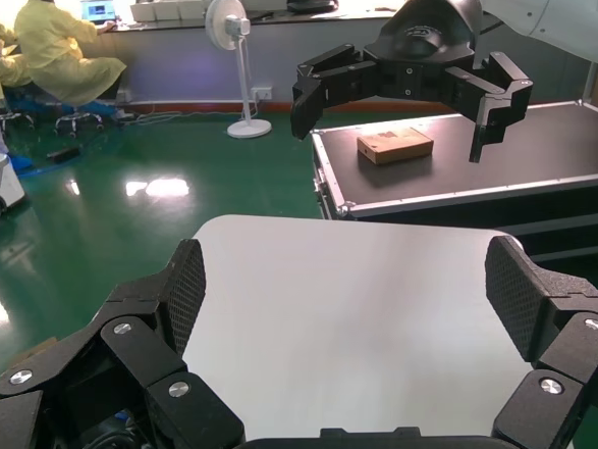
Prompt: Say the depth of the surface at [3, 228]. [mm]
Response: 2356 millimeters

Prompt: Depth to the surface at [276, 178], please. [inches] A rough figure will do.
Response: 113 inches

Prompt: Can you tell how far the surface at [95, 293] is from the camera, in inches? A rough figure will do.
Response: 76 inches

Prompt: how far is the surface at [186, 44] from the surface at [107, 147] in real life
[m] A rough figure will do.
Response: 1.08 meters

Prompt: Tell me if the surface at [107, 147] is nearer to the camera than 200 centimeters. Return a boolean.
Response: false

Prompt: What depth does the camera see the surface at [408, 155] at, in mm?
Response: 1622 millimeters

